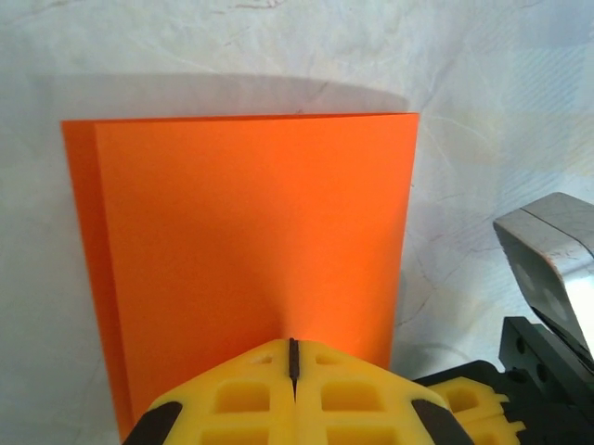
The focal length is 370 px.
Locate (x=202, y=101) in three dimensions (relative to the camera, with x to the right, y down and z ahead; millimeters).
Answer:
(-18, -25, 73)

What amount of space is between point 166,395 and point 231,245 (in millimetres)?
30

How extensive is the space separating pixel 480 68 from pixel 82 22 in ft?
0.47

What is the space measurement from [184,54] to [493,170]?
6.48 inches

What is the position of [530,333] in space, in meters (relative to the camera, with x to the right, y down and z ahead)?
(0.099, 0.046, 0.150)

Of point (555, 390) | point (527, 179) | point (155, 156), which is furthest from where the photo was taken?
point (527, 179)

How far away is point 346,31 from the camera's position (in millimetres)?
94

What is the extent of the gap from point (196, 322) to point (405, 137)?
0.07 m

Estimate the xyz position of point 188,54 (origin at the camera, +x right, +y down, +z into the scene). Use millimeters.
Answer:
(-20, -32, 69)

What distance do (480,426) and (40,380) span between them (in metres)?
0.13

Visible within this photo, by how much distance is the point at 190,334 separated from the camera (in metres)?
0.07

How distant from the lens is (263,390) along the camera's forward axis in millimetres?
71

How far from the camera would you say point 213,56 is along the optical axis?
0.237 feet

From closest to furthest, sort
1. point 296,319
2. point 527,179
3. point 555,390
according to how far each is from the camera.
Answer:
point 296,319 < point 555,390 < point 527,179

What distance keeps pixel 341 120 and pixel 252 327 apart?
0.05 meters

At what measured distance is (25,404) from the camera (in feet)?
0.21

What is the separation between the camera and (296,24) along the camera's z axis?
0.08 metres

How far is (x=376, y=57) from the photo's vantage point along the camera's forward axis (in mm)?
104

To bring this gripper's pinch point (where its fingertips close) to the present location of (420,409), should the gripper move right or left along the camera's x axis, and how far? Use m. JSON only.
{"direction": "right", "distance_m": 0.021}

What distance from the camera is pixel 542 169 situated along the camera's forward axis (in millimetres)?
233

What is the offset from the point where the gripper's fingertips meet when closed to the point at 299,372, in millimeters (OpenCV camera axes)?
(1, -5, -20)

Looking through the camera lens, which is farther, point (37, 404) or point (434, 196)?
point (434, 196)

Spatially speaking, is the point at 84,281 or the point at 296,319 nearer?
the point at 84,281

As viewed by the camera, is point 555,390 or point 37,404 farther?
point 555,390

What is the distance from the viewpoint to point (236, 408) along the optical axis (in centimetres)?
7.3

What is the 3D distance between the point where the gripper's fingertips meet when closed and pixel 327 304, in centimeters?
1.7

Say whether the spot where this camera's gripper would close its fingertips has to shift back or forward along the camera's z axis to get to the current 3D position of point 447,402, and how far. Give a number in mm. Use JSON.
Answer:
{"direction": "forward", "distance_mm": 43}
